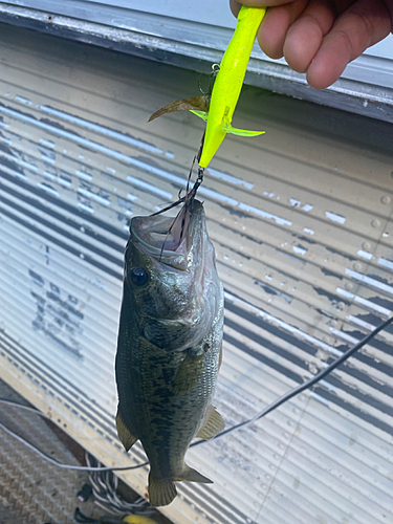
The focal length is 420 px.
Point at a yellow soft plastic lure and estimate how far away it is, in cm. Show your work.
Pixel: (231, 85)
Opposite edges: (205, 167), (252, 7)
Size in pixels = √((252 - 205)² + (167 - 7)²) = 167 px
Real size ≈ 13.0 cm
Depth = focal length × real size / size in pixels = 420 × 13.0 / 167 = 32.7 cm
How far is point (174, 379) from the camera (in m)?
0.476
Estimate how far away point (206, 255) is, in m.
0.438
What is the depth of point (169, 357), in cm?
47.0
